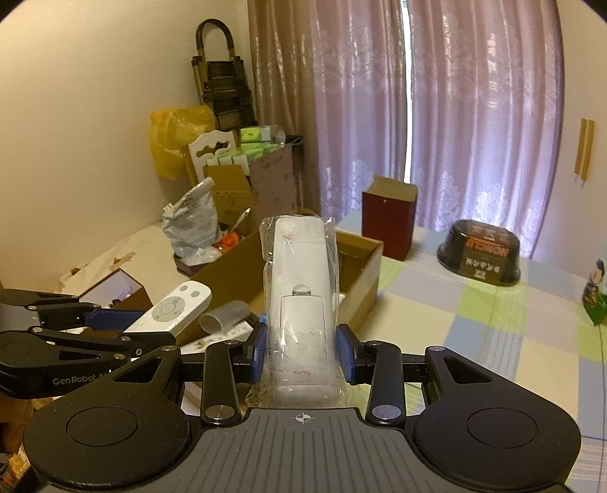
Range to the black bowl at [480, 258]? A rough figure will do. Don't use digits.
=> Fifty-one centimetres.
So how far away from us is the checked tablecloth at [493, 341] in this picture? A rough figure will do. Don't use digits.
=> Forty centimetres.
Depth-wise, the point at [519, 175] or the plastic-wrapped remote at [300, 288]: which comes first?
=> The plastic-wrapped remote at [300, 288].
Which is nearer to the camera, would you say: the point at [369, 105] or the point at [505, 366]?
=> The point at [505, 366].
